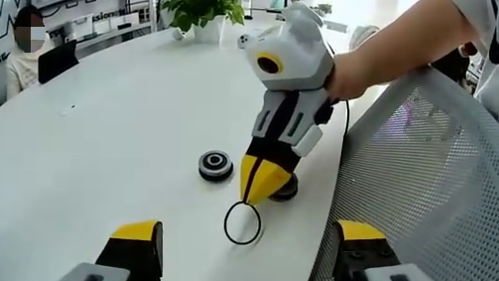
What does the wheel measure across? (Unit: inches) 1.6 inches
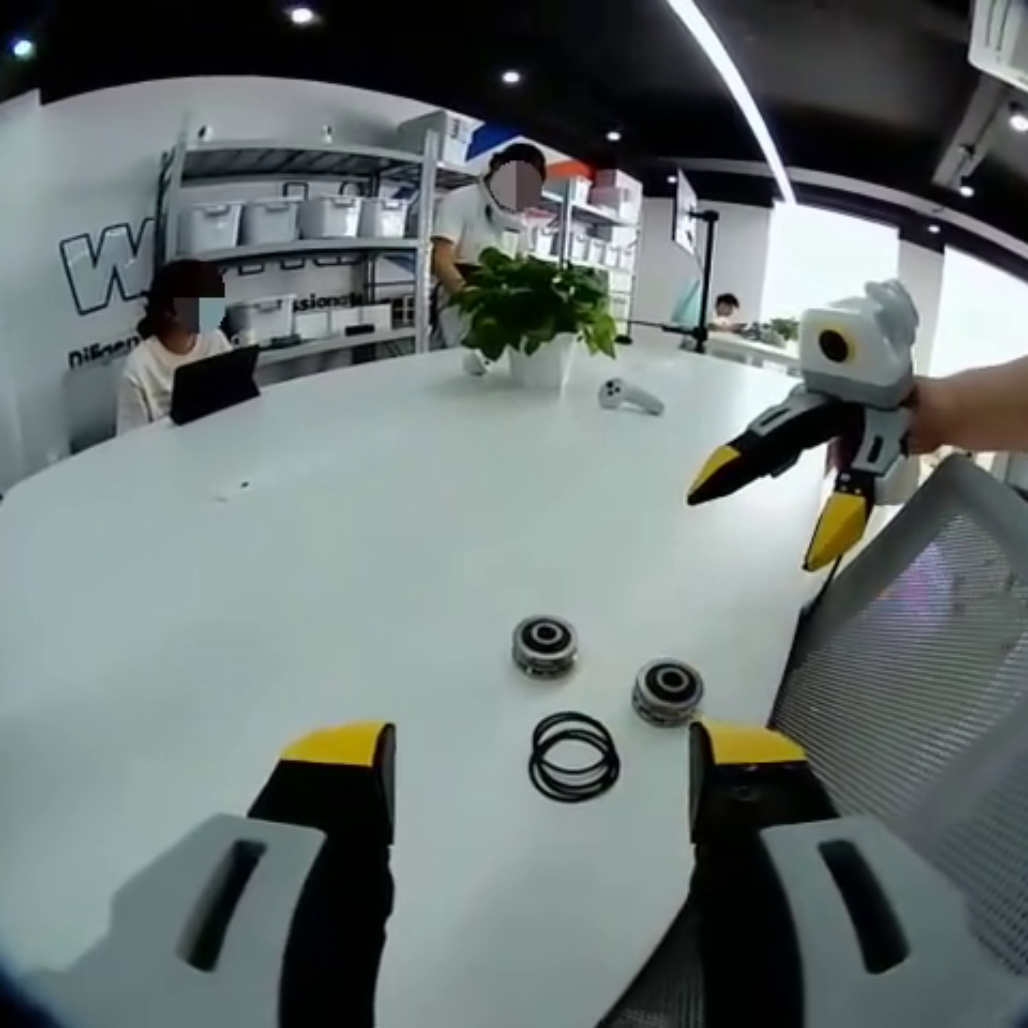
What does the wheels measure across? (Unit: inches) 1.6 inches
